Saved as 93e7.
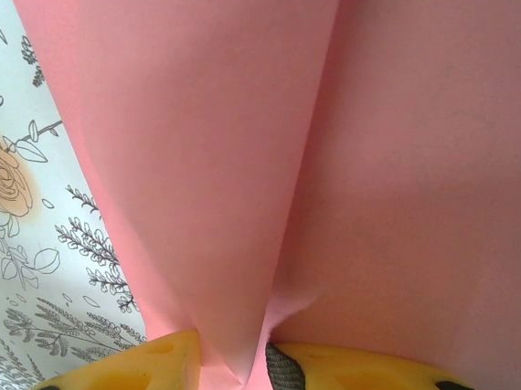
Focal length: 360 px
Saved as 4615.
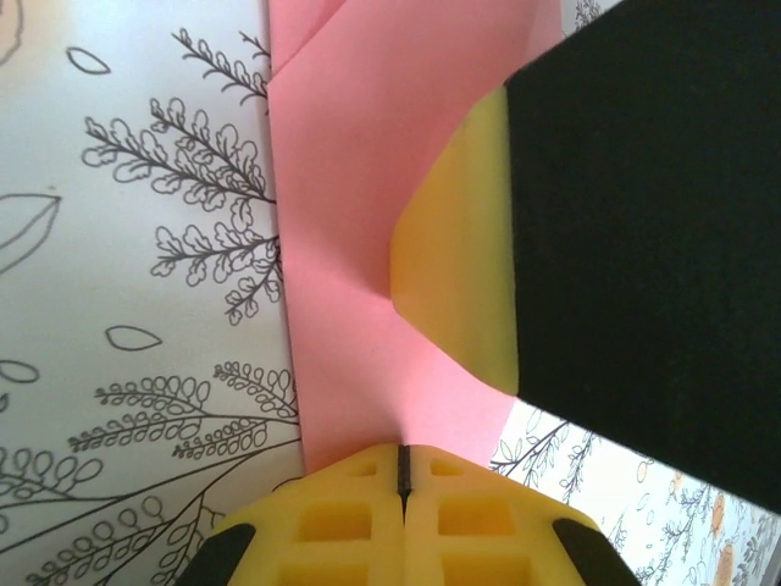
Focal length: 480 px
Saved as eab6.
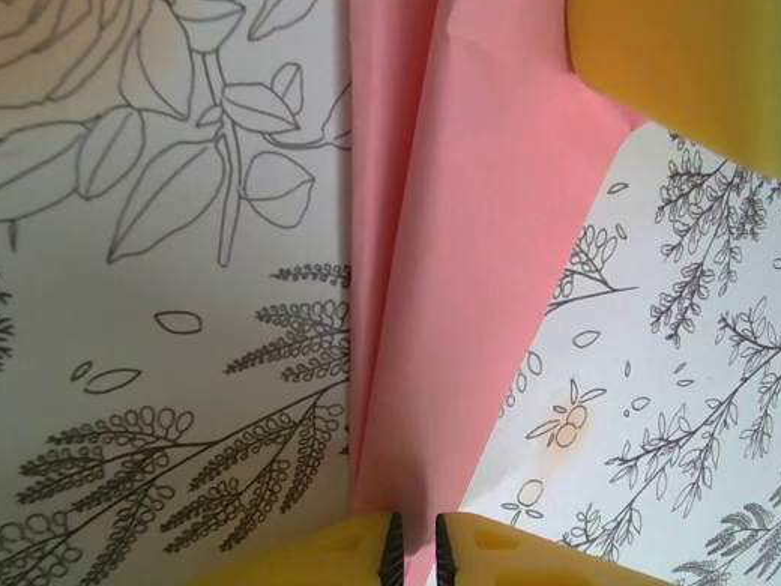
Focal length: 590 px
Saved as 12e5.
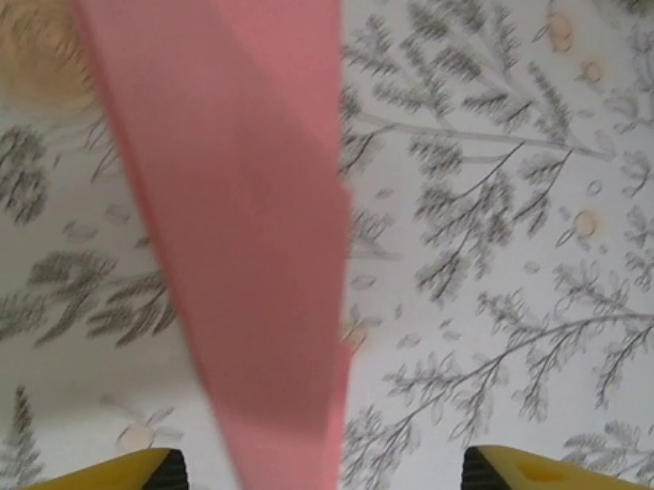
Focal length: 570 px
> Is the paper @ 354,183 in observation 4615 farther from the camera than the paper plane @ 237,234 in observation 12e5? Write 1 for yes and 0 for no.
0
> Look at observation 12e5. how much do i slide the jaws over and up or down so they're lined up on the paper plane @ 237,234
left 23 mm, up 11 mm
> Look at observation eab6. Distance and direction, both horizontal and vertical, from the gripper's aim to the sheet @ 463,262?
right 6 mm, up 42 mm
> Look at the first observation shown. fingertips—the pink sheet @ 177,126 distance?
58 mm
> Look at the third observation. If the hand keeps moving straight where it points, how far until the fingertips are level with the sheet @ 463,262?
14 mm
